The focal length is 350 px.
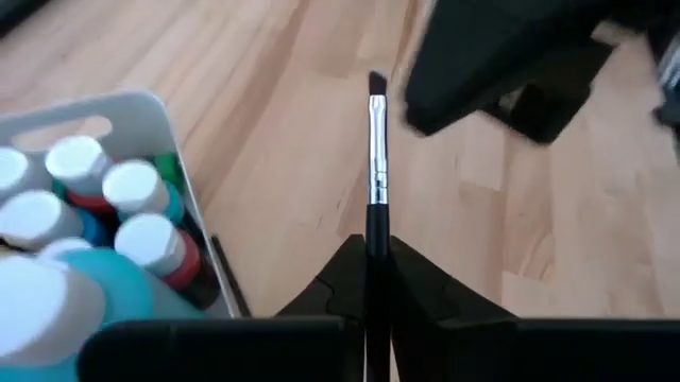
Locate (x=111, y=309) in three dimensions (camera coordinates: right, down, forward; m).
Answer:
(-0.076, 0.038, 0.111)

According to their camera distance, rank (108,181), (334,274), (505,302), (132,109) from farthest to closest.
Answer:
(505,302) → (132,109) → (108,181) → (334,274)

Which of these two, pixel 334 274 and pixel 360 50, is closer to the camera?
pixel 334 274

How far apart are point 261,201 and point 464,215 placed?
0.18 meters

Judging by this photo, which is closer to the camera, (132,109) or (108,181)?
(108,181)

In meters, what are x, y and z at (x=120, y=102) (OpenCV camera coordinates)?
(-0.151, -0.063, 0.232)

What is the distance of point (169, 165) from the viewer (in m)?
0.26

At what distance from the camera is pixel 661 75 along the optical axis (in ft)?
1.46

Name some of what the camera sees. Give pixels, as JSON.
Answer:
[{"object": "dark-handled brush", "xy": [376, 159]}]

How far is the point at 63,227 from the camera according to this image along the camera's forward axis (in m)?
0.17

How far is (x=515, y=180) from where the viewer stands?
33.6 cm

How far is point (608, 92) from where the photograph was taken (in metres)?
0.42

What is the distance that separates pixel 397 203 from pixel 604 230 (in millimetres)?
199

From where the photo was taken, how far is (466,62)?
9.6cm

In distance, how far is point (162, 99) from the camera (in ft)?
1.09

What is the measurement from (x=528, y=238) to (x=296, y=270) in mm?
207

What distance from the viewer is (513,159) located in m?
0.35

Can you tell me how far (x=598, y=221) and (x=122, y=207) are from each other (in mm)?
388
